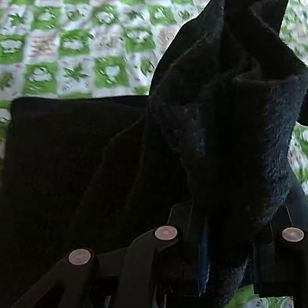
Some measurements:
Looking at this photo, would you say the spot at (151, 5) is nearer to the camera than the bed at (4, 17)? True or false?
False
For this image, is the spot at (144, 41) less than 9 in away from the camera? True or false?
False
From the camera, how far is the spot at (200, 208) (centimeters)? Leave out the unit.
9.9
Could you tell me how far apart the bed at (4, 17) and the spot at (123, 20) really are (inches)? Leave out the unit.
6.3
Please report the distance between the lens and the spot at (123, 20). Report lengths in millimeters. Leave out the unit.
337
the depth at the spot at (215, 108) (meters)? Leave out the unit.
0.092
